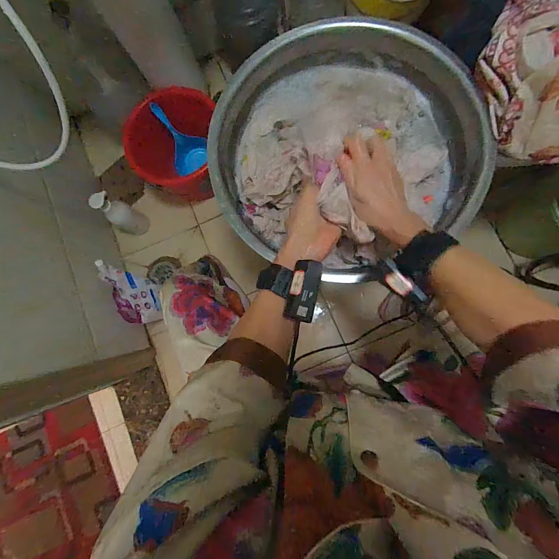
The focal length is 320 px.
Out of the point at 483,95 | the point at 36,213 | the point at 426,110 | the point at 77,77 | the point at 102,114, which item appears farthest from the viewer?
the point at 102,114

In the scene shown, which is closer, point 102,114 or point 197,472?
point 197,472

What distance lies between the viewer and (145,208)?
3.664ft

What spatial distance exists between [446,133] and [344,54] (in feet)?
0.794

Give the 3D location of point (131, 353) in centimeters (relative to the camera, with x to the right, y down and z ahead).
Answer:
(-47.5, 23.5, 102.2)

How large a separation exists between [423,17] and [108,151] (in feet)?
3.517

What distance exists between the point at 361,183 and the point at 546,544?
350 millimetres

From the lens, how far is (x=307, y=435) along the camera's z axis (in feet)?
0.998

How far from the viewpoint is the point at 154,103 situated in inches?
36.68

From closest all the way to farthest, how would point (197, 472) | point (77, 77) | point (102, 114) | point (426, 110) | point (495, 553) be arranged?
point (495, 553) → point (197, 472) → point (426, 110) → point (77, 77) → point (102, 114)

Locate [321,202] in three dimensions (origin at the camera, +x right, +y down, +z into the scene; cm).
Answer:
(5.7, -10.5, 42.6)

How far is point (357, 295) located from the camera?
1.104 meters

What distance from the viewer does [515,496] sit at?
23.6 cm

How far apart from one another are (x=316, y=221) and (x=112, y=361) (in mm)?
834

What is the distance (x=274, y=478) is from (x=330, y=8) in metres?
1.255

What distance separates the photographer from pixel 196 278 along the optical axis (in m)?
0.613

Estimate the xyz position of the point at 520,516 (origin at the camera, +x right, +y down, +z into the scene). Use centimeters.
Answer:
(15.9, 15.5, 22.1)

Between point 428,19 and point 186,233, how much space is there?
97.1cm

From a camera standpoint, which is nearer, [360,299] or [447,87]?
[447,87]

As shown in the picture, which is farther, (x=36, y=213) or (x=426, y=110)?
(x=36, y=213)

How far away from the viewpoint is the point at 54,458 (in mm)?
1105

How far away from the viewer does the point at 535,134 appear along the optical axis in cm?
49.1

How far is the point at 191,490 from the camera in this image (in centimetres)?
23.4
